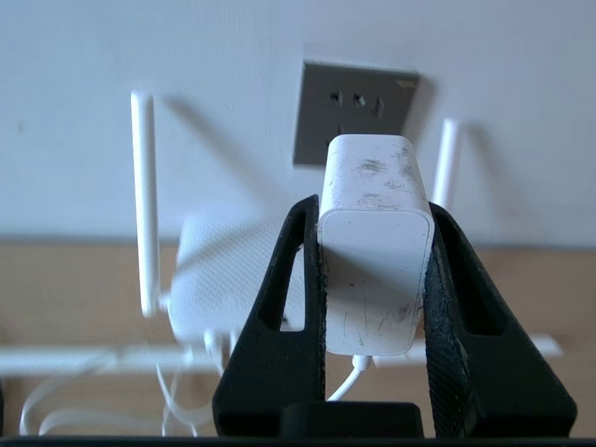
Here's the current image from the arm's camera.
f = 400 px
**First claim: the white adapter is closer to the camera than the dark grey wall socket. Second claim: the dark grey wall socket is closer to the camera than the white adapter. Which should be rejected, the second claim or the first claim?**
The second claim

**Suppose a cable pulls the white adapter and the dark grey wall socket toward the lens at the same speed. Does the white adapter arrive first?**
Yes

